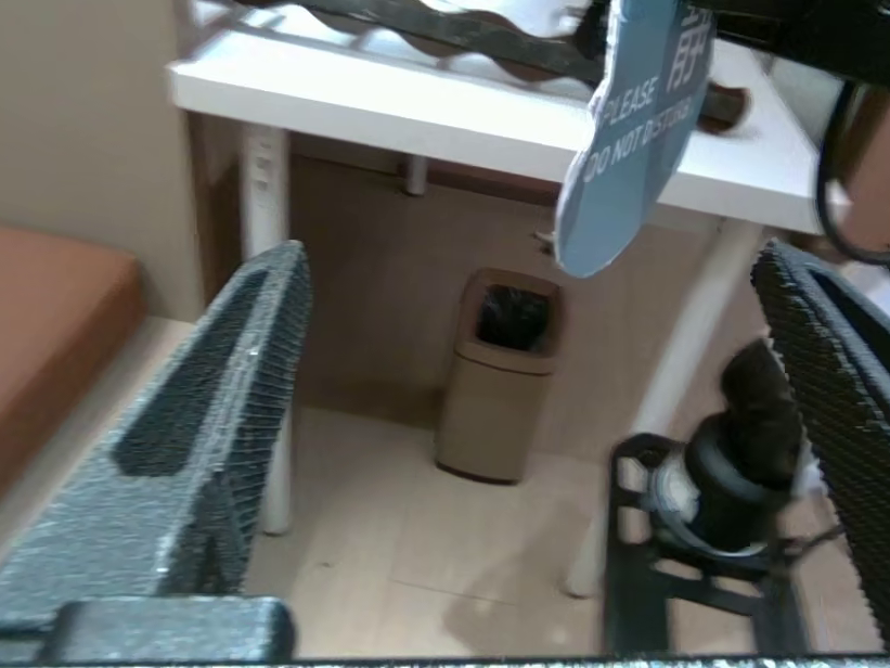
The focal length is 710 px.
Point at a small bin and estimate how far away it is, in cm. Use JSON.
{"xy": [501, 374], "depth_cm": 104.7}
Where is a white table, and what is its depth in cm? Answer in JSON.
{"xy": [450, 114], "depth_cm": 60.4}
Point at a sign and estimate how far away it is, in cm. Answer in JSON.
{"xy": [647, 104], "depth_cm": 16.1}
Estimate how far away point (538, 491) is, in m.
1.194
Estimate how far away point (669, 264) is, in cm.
184.8
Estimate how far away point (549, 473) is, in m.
1.228
